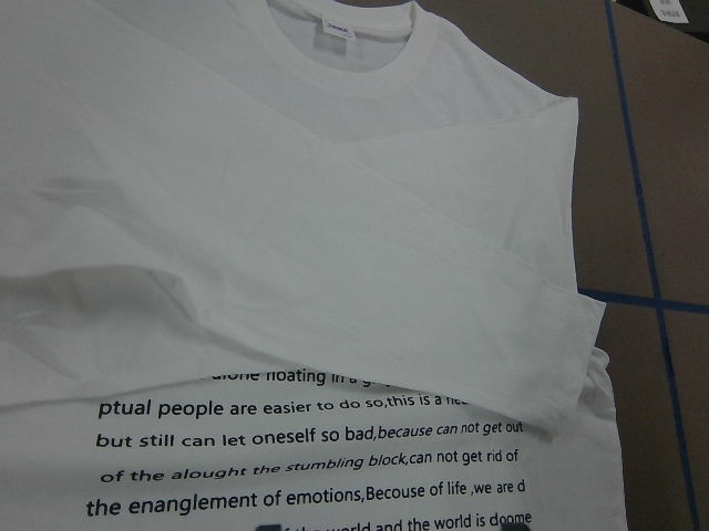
Operator: What is the depth value of the surface at (70, 391)?
(a) 0.189m
(b) 0.300m
Robot: b
Operator: Could you estimate how much farther the surface at (122, 61) is from the camera than the surface at (212, 511)?
(a) 0.112m
(b) 0.079m
(c) 0.056m
(d) 0.040m
Robot: c
Operator: What depth does the camera see the surface at (360, 215) at?
(a) 2.876m
(b) 1.509m
(c) 0.791m
(d) 0.415m
Robot: d
